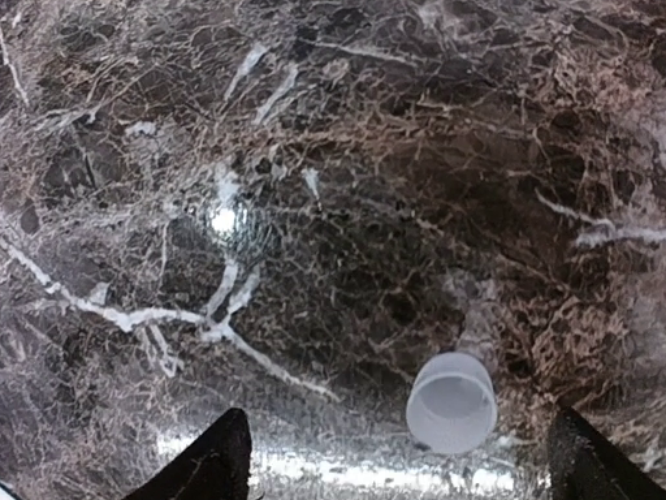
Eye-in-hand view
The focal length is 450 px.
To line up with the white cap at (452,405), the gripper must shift right.
